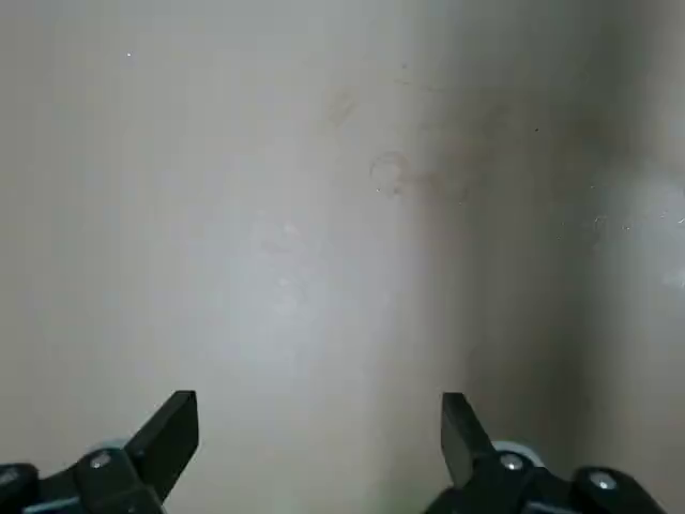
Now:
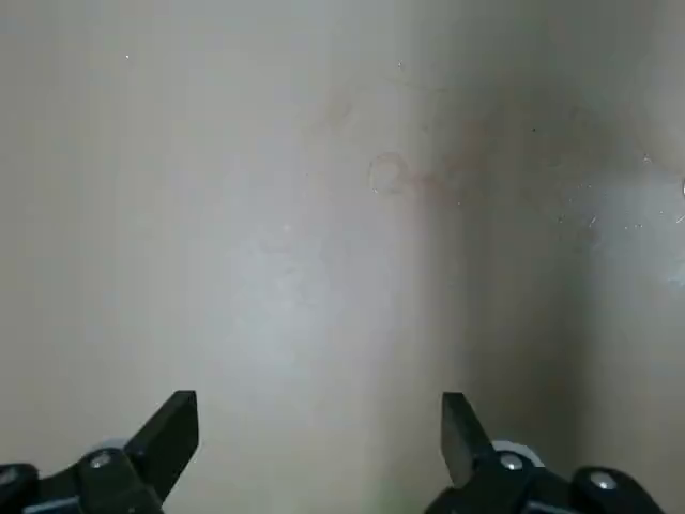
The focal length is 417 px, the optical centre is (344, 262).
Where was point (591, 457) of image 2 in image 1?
[594, 457]
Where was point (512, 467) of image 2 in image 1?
on the gripper
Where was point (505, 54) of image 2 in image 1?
[507, 54]
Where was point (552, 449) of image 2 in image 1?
[553, 449]
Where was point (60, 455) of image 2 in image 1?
[59, 455]
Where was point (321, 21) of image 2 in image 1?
[323, 21]
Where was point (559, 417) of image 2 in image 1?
[559, 417]
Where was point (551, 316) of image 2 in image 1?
[552, 317]
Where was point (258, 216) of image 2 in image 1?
[259, 216]
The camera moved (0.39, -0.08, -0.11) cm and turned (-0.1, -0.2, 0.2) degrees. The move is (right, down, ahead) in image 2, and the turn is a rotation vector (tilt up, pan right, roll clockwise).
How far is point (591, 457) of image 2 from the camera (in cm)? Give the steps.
Same point in image 1: (594, 457)
Lens distortion: small
With the camera's turn undone = (594, 457) rotated by (0.1, 0.2, -0.2) degrees = (596, 456)
Shift in x = 596 - 591 = 5 px, too small to triangulate
Depth by eye ≈ 61.4 cm
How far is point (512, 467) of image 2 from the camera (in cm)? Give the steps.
Same point in image 1: it moves with the camera, so can't triangulate
Depth by eye ≈ 9.4 cm
